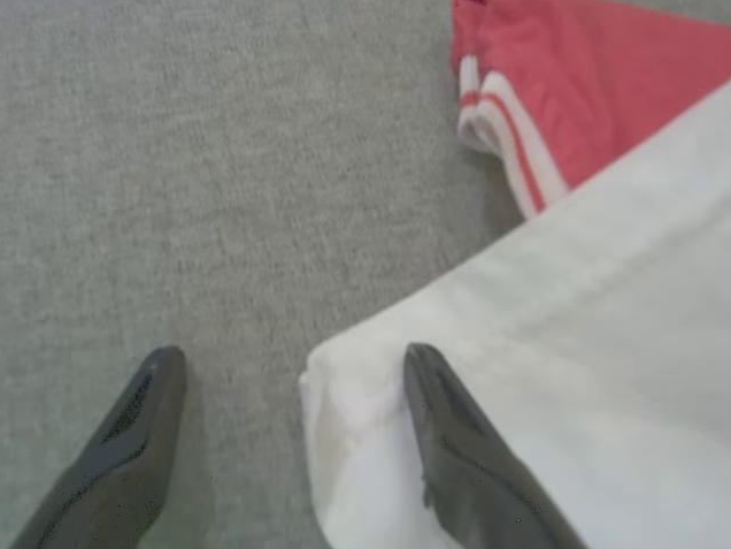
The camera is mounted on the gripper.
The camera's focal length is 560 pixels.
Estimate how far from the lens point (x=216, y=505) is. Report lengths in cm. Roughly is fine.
10 cm
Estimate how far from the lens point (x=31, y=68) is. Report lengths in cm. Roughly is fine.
14 cm
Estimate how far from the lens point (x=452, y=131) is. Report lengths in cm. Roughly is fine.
14 cm
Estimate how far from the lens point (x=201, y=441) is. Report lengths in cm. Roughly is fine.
10 cm
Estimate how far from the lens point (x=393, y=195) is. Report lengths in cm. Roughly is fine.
13 cm
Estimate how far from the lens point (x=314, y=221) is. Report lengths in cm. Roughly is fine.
13 cm
